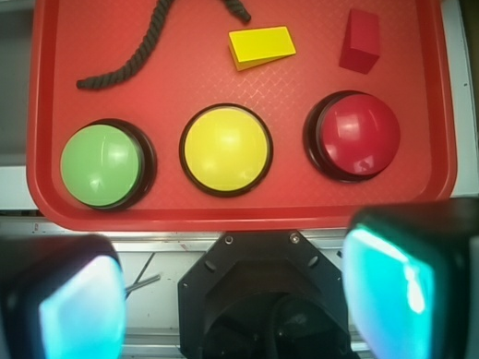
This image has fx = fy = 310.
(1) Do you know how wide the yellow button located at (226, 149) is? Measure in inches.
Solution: Something like 3.1 in.
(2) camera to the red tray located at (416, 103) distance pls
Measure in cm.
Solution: Estimated at 30.1 cm.
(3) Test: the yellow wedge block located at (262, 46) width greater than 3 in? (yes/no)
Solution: No
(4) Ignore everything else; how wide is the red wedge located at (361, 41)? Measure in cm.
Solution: I'd put it at 3.3 cm.
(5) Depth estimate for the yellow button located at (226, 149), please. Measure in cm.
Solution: It's roughly 25.8 cm from the lens.
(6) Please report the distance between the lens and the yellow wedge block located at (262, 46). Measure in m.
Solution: It's about 0.286 m away.
